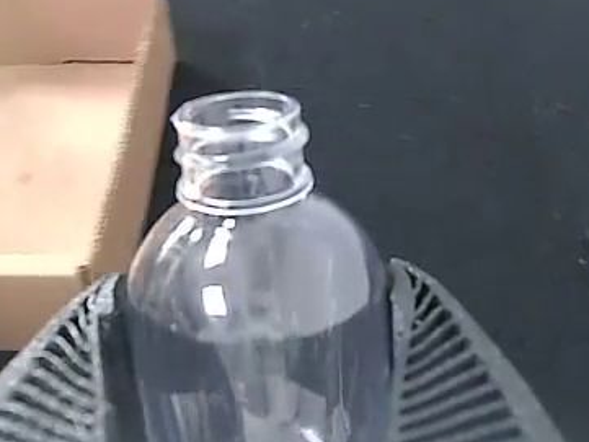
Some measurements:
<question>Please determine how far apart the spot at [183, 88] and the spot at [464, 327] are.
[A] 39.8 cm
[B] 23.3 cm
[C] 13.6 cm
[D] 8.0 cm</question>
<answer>B</answer>
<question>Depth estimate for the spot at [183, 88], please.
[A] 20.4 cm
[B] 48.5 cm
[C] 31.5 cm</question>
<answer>C</answer>
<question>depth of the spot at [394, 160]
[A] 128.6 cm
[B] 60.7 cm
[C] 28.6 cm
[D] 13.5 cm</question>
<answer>C</answer>
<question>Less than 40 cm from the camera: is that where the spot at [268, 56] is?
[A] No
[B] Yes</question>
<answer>B</answer>
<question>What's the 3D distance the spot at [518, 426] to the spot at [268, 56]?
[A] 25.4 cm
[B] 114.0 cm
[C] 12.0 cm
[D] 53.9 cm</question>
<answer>A</answer>
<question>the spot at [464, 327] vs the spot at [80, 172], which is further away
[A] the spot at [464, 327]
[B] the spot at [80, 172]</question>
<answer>B</answer>
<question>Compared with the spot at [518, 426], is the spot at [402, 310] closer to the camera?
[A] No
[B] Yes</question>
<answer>A</answer>
